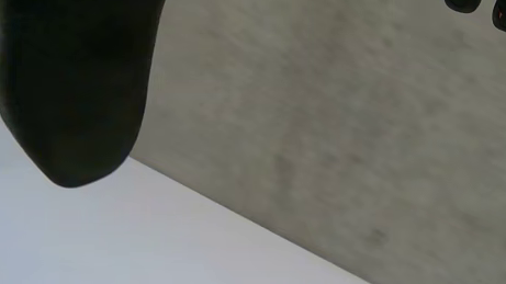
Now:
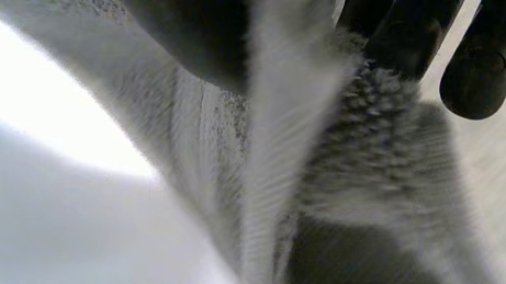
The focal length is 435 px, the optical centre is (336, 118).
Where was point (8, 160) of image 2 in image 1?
[62, 219]
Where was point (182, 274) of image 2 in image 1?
[249, 260]
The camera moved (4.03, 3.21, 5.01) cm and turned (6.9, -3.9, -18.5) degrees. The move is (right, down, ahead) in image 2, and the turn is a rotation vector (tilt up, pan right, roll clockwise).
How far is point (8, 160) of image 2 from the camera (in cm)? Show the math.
Same point in image 1: (62, 219)
Lens distortion: too large to triangulate
Estimated depth ≈ 49.5 cm
